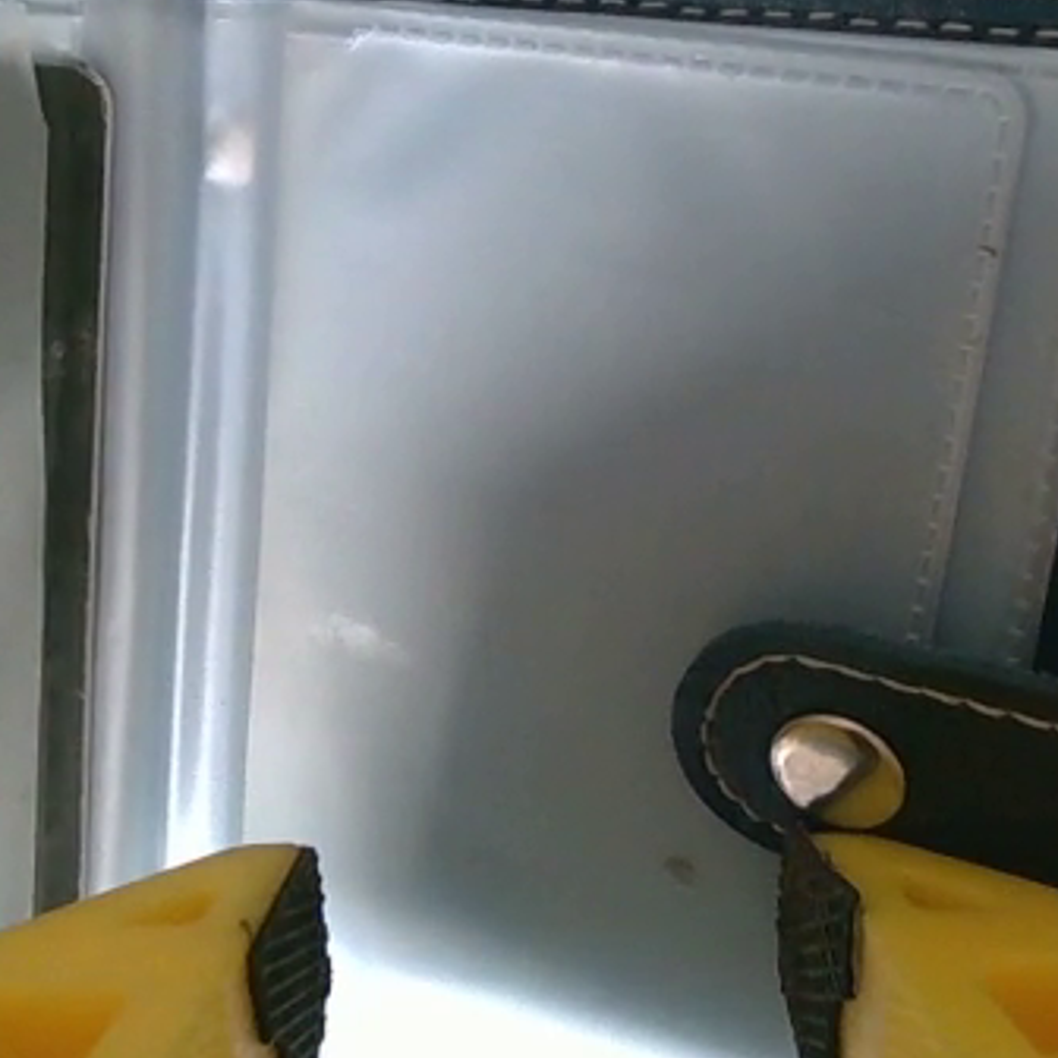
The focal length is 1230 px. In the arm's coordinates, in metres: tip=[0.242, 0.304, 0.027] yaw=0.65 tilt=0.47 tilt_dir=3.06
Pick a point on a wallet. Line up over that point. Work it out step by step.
Wallet: pixel (193, 398)
Spot straight below the gripper: (592, 846)
Offset right in the picture ≈ -0.035 m
Offset up in the picture ≈ 0.037 m
Picture right, in the arm's axes = (cos(yaw), sin(yaw)) = (cos(0.65), sin(0.65)) = (0.796, 0.605)
Picture up, in the arm's axes = (-sin(yaw), cos(yaw)) = (-0.605, 0.796)
Move = offset right × picture right + offset up × picture up = -0.035 × (0.796, 0.605) + 0.037 × (-0.605, 0.796) = (-0.050, 0.008) m
Goal = tip + move = (0.242, 0.304) + (-0.050, 0.008) = (0.192, 0.312) m
Length of the move = √((-0.050)² + 0.008²) = 0.051 m
Lined up to begin with (within 0.02 m)? 0.051 ≥ 0.02, so no
